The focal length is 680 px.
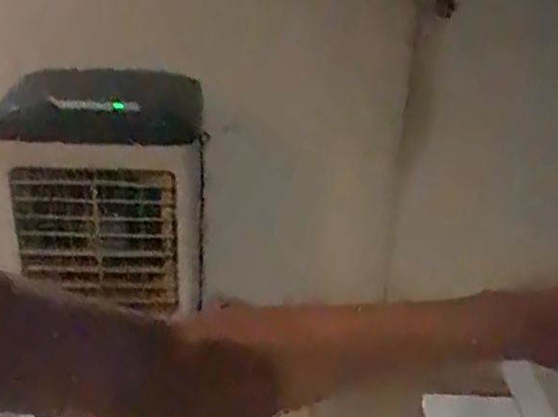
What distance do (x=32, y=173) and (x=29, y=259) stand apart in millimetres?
166

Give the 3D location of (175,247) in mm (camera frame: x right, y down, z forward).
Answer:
(-202, 76, 1326)

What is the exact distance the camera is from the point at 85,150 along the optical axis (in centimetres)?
127.8

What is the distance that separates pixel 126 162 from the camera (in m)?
1.293

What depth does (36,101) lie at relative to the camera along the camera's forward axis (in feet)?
4.107

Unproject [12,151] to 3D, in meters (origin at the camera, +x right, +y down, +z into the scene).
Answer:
(-0.490, -0.105, 1.266)

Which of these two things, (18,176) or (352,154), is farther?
(18,176)

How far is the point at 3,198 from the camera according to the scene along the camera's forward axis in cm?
128.4

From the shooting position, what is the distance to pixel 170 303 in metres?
1.332

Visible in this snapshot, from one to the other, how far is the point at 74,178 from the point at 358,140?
0.875m

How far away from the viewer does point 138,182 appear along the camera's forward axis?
1.291 meters

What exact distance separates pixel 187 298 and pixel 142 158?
28.8 centimetres

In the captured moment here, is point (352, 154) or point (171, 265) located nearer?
point (352, 154)

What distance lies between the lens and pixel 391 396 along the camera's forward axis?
1.506 meters

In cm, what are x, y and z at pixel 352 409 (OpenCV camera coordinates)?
(17.6, 48.5, 162.2)

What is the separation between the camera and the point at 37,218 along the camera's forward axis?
1.295 metres

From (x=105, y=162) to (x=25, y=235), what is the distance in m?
0.208

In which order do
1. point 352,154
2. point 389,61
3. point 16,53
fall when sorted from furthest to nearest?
1. point 16,53
2. point 352,154
3. point 389,61

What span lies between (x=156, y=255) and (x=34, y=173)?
0.271 meters

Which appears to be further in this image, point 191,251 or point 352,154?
point 191,251

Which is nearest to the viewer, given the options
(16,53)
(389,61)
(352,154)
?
(389,61)

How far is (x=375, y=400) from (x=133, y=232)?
68.6cm

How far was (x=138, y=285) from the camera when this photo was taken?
1.341 meters
